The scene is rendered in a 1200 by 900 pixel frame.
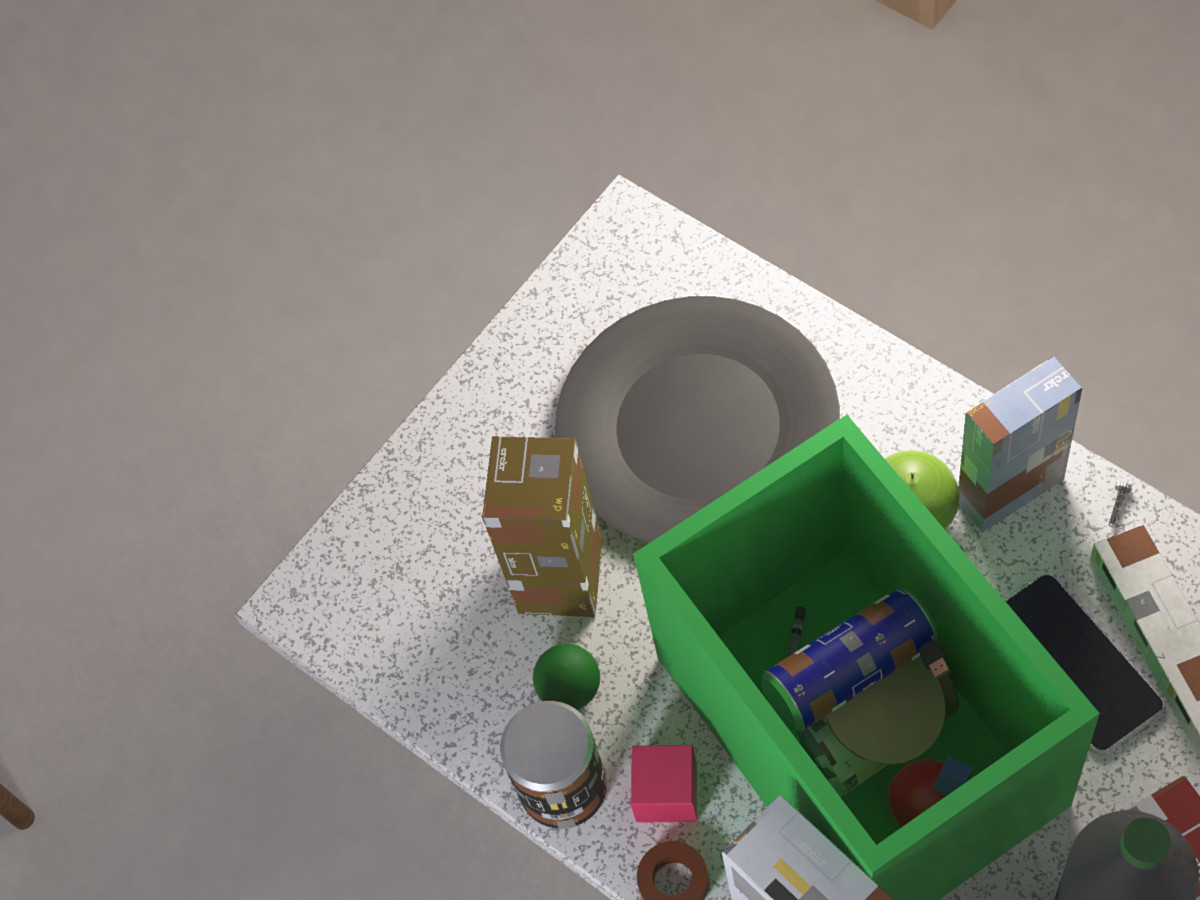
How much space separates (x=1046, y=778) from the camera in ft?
5.121

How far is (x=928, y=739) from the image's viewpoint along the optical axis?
64.50 inches

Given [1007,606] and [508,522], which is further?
[508,522]

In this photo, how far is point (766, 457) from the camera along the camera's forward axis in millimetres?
1859

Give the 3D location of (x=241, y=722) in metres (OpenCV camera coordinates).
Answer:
(-0.449, 0.341, 2.636)

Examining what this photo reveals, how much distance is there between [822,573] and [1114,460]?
38.66 inches

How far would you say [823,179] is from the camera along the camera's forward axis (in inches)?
114.36

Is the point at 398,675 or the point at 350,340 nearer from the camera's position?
the point at 398,675

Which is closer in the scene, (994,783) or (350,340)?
(994,783)

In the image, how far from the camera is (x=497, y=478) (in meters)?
1.658

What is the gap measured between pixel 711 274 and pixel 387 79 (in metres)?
1.242

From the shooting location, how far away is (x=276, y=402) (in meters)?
2.840

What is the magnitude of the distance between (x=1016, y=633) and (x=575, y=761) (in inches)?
14.05

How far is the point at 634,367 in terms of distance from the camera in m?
1.911

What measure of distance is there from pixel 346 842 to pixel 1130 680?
1145 mm

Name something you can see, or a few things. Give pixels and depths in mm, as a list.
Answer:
- box (1017, 443): 1688 mm
- block (664, 783): 1687 mm

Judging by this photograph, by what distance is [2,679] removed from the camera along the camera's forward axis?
2699 mm

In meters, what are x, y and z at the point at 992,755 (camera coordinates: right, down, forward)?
(0.320, 0.249, 1.717)
